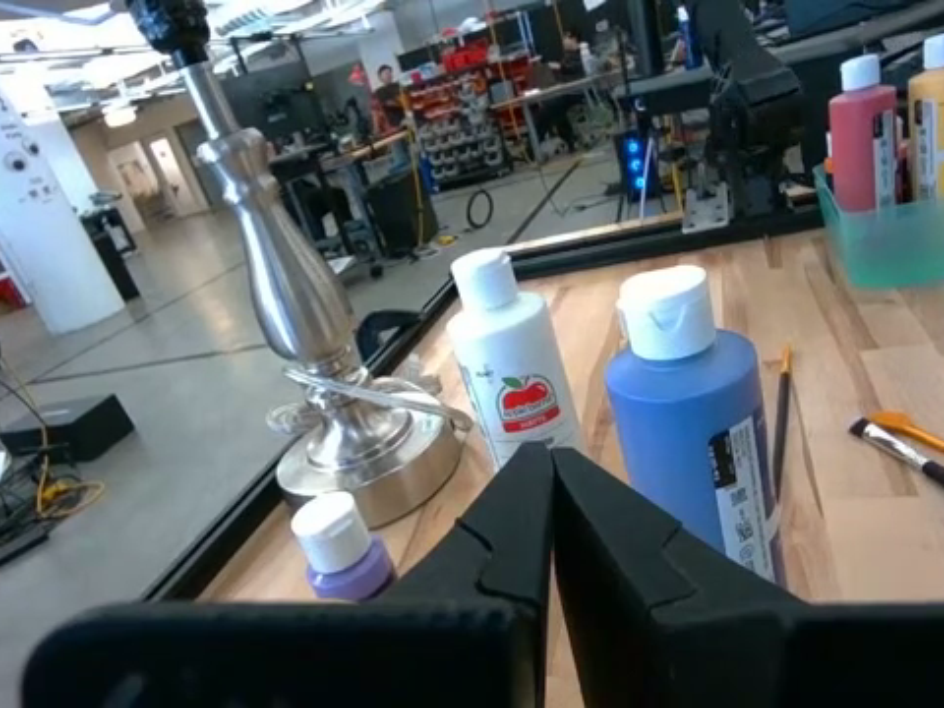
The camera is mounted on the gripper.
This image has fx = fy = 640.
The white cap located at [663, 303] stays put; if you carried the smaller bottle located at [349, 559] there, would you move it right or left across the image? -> right
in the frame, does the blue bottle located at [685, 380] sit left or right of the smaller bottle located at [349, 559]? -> right
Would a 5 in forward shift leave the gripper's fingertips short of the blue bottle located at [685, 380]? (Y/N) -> N
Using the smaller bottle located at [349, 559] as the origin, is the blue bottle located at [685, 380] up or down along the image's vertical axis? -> up
